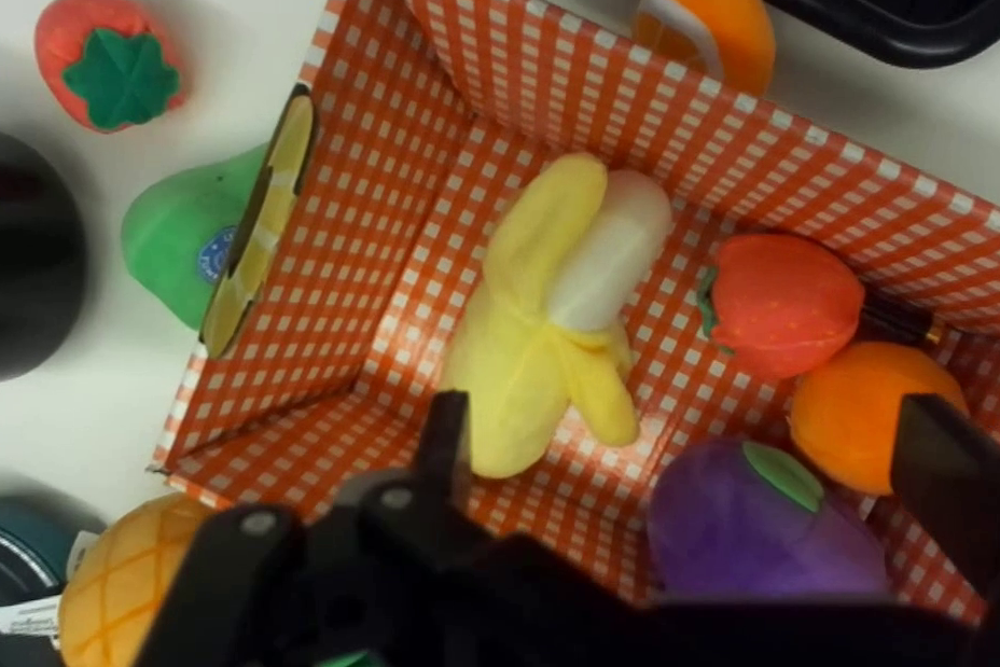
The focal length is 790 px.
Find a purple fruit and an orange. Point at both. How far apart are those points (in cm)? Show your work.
Purple fruit: pixel (750, 532), depth ≈ 25.8 cm
Orange: pixel (846, 403), depth ≈ 26.5 cm
Difference in the image plane ≈ 5.4 cm
Depth difference = 26.5 - 25.8 = 0.7 cm
Straight-line distance = √(difference in the image plane² + depth difference²) = √(5.4² + 0.7²) = 5.4 cm
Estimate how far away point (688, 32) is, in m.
0.262
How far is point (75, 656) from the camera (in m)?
0.284
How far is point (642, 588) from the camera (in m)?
0.297
